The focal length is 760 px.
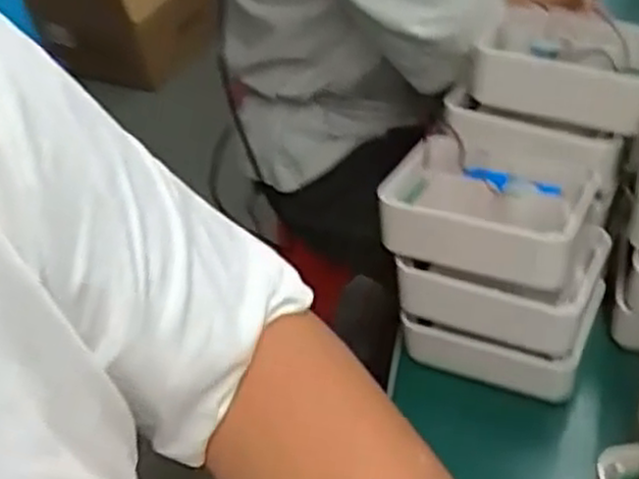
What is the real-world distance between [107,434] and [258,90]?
688mm

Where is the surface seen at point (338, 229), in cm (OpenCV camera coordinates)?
(2.8, -1.2, 97.8)

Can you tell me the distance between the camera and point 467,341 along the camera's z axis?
0.51m

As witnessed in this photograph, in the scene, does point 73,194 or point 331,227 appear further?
point 331,227

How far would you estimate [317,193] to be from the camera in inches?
38.01

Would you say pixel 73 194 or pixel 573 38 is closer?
pixel 73 194

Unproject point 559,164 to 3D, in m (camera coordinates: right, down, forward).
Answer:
(0.166, -0.053, 0.511)

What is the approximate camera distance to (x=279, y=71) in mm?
928

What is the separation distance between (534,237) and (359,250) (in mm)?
561

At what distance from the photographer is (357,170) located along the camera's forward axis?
0.93 m

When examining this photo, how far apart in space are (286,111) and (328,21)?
0.17 metres

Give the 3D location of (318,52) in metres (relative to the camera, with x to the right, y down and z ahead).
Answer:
(0.005, -0.205, 0.872)

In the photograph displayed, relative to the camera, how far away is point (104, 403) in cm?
31.4

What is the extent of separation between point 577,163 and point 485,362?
0.15 meters

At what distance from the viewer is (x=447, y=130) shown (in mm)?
544

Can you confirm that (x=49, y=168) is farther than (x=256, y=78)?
No

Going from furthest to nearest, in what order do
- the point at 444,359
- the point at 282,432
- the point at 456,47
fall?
the point at 456,47
the point at 444,359
the point at 282,432

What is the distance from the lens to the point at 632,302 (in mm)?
497

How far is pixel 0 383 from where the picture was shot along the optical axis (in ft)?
0.85

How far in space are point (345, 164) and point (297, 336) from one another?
0.54 m

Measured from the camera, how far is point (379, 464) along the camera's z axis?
0.36 meters

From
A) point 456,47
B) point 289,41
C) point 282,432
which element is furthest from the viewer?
point 289,41

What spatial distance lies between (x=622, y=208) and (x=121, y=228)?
41.0cm
